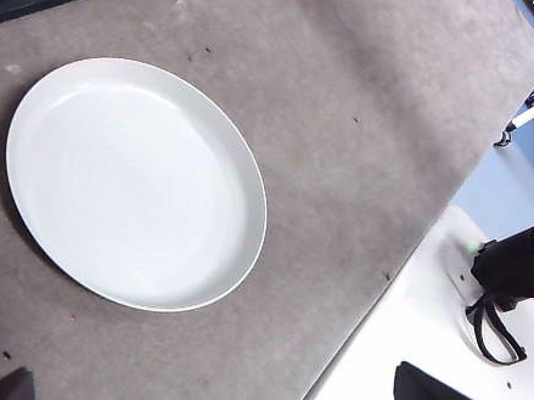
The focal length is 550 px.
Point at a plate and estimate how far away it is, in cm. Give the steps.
Pixel: (138, 185)
Opposite edges: (36, 84), (237, 285)
Apparent span = √((237 − 36)² + (285 − 84)²) = 284 px
Actual span ≈ 18.7 cm
Distance from the camera = focal length × actual span ÷ apparent span = 550 × 18.7 ÷ 284 = 36.2 cm
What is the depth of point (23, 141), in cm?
34.4
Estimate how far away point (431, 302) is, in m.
0.501
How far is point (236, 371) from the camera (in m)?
0.374
